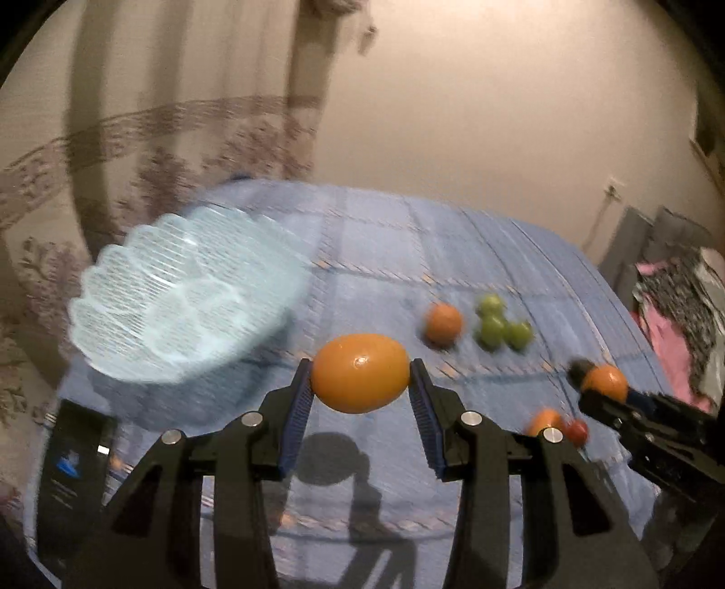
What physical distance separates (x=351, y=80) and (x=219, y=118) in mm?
672

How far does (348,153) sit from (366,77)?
0.344 metres

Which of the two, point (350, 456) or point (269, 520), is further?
point (350, 456)

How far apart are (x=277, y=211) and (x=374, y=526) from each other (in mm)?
400

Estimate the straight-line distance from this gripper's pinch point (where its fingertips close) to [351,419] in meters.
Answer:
0.075

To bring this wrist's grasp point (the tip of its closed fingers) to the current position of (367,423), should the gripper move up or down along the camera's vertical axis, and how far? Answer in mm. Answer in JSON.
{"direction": "down", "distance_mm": 55}

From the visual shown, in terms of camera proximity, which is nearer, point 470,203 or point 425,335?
point 425,335

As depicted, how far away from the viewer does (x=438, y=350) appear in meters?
0.248

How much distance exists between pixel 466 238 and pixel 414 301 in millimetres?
207

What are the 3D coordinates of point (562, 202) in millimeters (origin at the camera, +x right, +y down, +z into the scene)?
(1004, -473, 1058)

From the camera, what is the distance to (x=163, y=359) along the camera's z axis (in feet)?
0.600

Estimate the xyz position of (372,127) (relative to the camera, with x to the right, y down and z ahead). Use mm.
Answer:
(50, -681, 973)

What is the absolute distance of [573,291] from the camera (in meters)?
0.356

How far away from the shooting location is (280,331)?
0.764 feet

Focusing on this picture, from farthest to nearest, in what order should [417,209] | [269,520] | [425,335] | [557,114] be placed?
[557,114] > [417,209] > [425,335] > [269,520]

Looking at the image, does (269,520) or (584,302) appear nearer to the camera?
(269,520)

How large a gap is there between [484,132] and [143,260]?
1.215 m

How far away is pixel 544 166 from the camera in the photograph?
0.971 metres

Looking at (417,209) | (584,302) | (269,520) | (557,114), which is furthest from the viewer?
(557,114)

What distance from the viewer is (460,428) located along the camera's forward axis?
0.234 ft

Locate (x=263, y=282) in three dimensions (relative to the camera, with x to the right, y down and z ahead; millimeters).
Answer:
(-92, -14, 254)

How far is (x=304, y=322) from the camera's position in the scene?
9.66 inches

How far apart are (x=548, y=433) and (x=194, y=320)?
0.258 m

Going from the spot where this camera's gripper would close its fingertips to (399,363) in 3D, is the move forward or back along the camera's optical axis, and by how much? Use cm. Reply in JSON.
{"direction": "back", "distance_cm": 1.9}

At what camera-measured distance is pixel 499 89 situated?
2.624 ft

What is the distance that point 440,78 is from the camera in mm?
814

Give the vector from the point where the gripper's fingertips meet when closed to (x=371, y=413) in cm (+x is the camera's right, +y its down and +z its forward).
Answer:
(0.8, 5.0, 6.0)
